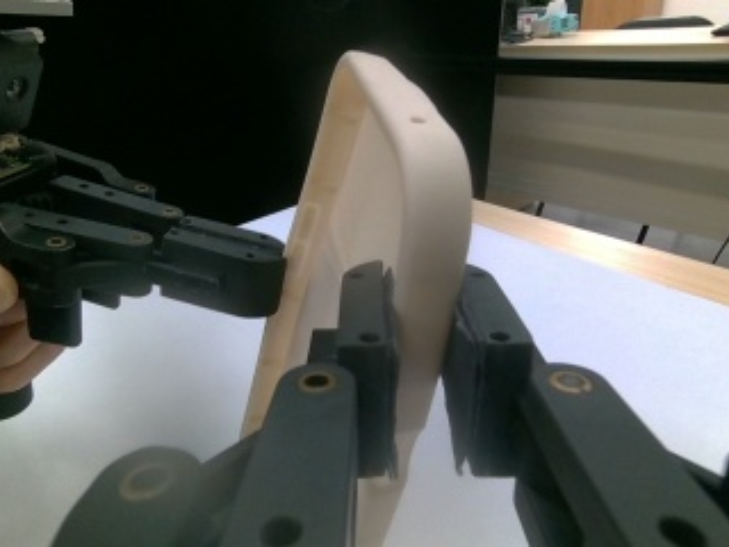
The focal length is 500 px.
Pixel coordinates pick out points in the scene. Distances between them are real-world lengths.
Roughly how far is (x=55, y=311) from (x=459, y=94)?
1337mm

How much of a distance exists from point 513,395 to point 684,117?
1479 mm

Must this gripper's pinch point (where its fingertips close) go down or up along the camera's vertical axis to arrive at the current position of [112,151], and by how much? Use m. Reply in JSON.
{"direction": "up", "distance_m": 0.292}

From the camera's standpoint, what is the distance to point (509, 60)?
1205 mm

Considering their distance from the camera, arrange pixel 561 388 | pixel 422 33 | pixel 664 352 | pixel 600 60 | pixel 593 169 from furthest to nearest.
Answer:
pixel 593 169
pixel 422 33
pixel 600 60
pixel 664 352
pixel 561 388

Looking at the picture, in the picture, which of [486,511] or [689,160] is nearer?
[486,511]

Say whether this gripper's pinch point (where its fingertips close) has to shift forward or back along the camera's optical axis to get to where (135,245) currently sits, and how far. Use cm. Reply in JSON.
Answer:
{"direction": "forward", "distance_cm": 4.1}

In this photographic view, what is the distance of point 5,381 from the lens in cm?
19.0

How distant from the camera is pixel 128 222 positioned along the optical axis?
17.9 centimetres

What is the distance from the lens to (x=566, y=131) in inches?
59.10

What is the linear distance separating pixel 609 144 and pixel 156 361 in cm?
143.2

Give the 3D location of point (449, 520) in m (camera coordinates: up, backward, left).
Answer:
(-0.113, -0.225, -0.039)

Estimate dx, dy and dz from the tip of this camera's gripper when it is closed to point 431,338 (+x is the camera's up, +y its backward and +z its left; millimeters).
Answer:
(-5, 22, -2)

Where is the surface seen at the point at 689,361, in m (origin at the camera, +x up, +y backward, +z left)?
(-0.054, -0.299, -0.198)

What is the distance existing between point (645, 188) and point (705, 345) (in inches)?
49.42

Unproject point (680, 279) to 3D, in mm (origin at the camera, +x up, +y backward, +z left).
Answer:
(-5, -418, -269)

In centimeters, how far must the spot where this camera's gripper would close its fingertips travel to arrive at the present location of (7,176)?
14.3

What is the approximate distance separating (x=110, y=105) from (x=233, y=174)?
34.9cm

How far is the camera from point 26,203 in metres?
0.171

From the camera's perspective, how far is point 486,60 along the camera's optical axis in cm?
124.4

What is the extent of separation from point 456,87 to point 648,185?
1.987 feet

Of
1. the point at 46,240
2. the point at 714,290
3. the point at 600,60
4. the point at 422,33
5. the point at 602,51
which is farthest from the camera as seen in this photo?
the point at 422,33

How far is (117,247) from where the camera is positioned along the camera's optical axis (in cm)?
15.2

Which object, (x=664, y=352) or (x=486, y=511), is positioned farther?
(x=664, y=352)

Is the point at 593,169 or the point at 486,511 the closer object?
the point at 486,511

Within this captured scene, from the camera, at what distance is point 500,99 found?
162.4 centimetres

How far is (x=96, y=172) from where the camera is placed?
19.3cm
